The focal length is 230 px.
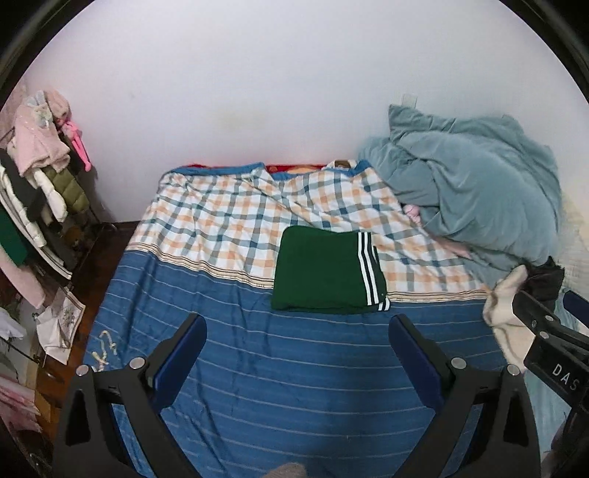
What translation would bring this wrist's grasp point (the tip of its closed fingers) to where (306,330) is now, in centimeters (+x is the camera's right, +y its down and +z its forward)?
(2.5, 17.3, 42.9)

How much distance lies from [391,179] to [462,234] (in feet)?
1.12

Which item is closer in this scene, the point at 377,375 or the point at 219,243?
the point at 377,375

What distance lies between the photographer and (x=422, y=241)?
69.6 centimetres

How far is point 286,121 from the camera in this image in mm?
874

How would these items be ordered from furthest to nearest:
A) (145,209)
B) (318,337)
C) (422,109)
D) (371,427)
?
(145,209)
(422,109)
(318,337)
(371,427)

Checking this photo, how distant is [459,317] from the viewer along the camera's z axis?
0.55m

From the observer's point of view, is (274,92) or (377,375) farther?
(274,92)

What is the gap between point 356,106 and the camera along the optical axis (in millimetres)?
798

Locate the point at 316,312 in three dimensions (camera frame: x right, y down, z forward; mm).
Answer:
(53, 168, 591)

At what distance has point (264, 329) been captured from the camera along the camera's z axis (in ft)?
1.84

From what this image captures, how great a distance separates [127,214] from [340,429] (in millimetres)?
1774

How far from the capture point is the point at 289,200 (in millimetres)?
864

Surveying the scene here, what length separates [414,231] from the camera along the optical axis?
28.05 inches

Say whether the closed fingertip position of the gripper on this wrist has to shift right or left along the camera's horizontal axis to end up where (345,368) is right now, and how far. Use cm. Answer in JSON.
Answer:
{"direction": "right", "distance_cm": 12.0}

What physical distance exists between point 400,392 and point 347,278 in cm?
35.3

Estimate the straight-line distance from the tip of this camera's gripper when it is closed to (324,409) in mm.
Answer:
445

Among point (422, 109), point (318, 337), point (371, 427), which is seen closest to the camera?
point (371, 427)

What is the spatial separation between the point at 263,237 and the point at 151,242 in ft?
1.41

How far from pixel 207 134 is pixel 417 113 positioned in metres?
0.98

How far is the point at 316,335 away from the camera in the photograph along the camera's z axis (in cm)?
54.7

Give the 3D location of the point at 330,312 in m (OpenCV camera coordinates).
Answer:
(0.092, 0.169, 0.588)

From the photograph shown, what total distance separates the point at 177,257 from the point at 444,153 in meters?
1.00

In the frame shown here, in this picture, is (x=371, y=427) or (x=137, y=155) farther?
(x=137, y=155)

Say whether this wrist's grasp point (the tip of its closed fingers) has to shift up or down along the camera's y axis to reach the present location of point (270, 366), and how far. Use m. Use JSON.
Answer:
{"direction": "down", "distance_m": 0.253}

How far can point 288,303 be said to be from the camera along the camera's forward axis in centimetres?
58.7

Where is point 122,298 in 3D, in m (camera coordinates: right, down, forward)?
(-0.569, 0.157, 0.556)
